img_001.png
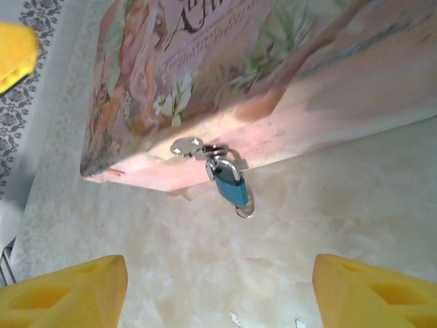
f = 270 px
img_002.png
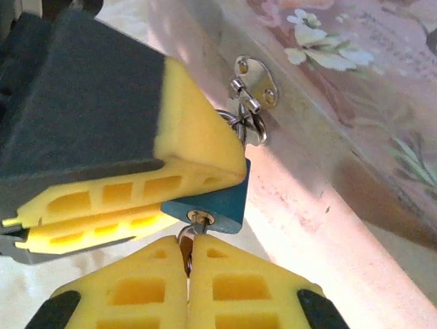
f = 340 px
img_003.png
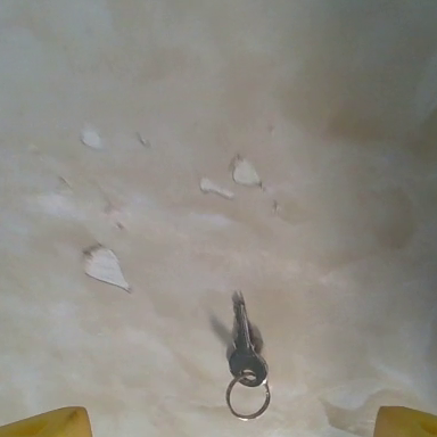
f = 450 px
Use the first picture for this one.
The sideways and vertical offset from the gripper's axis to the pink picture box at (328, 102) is forty-nine millimetres to the right and forty-six millimetres up.
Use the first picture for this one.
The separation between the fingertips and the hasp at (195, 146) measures seventy-six millimetres.
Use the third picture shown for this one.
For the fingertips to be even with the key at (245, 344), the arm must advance fifty-three millimetres.
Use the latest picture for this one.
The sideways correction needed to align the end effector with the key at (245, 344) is five millimetres to the right.
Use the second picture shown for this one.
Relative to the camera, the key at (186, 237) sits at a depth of eighty-nine millimetres.
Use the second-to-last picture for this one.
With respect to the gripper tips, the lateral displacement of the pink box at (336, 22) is fifty-seven millimetres to the right.
